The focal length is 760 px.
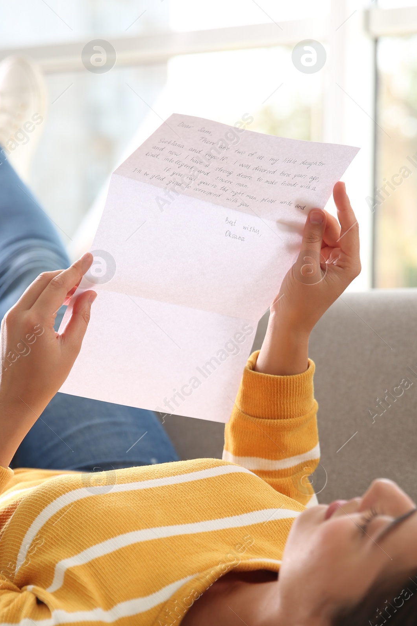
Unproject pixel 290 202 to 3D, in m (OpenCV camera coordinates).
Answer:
(0.09, -0.11, 0.80)

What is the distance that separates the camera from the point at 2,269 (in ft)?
4.12

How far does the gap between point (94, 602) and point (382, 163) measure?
171cm

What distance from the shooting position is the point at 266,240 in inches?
32.4

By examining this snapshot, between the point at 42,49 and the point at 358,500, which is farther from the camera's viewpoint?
the point at 42,49

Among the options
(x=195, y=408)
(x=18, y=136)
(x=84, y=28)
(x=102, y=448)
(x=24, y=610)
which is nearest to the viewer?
(x=24, y=610)

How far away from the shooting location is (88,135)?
243 centimetres

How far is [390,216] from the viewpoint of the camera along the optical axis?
6.85ft

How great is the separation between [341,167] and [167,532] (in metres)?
0.40

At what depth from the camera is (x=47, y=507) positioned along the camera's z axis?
2.43 ft

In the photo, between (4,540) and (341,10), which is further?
(341,10)

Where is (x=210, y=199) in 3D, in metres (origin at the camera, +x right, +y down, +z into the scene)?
(0.00, -0.11, 0.78)

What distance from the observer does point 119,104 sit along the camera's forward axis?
2404 millimetres

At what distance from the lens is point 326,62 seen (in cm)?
210

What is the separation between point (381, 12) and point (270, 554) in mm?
1689

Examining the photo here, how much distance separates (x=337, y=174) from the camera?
78 cm

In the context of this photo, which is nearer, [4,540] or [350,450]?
[4,540]

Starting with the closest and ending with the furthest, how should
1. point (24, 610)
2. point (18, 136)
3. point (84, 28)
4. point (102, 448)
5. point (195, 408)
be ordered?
point (24, 610) → point (195, 408) → point (102, 448) → point (18, 136) → point (84, 28)

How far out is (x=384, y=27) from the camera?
81.0 inches

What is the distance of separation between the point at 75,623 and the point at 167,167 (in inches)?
17.1

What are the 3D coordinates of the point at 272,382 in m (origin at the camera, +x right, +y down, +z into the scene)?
(0.08, 0.09, 0.95)

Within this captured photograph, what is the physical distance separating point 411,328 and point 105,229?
58 cm

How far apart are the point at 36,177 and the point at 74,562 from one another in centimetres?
196
